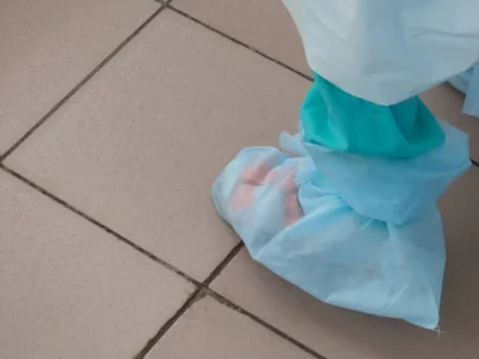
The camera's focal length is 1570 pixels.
Based on this photo, what's the distance between the beige floor tile near (163, 139) and the blue shoe cover near (347, 223)? A rough figure will do.
around 1 ft
Please tell me the depth of the beige floor tile near (163, 139) as seen from the camera. A rough figure will do.
around 6 ft
Compare the depth of point (392, 255) and point (123, 26). Which is farther?
point (123, 26)
